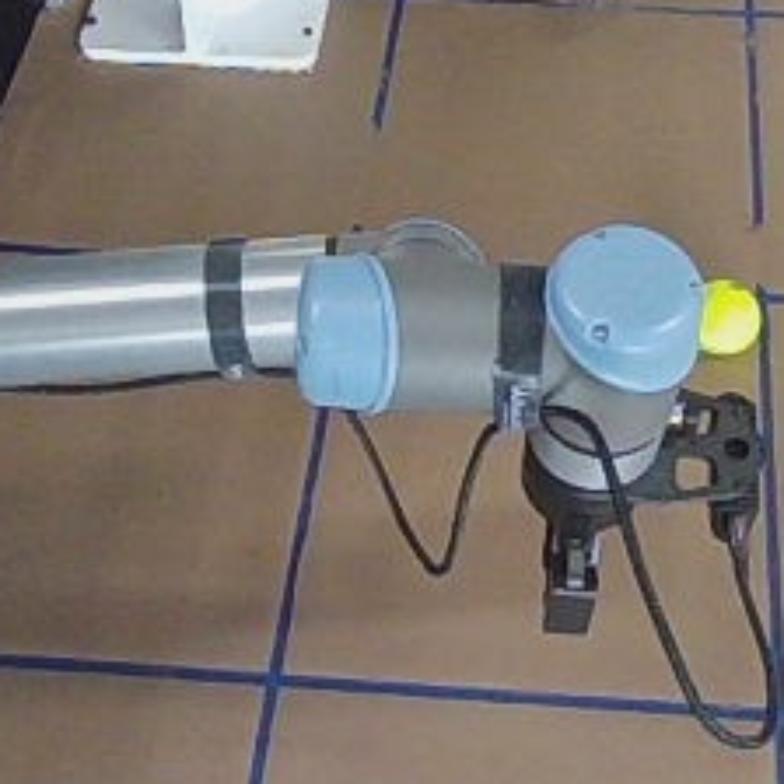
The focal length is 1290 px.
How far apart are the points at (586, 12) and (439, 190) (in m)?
0.309
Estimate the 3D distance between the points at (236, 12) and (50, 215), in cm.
31.7
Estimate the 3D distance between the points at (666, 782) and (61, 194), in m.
0.814
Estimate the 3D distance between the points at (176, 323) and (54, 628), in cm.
44.5
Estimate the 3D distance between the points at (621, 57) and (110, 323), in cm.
82.7
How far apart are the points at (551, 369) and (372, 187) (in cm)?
74.1
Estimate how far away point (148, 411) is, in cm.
116.3
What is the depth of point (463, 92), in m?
1.392
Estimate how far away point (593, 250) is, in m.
0.608
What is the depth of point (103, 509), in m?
1.107
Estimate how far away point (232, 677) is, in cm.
102.1
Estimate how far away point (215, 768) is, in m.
0.982
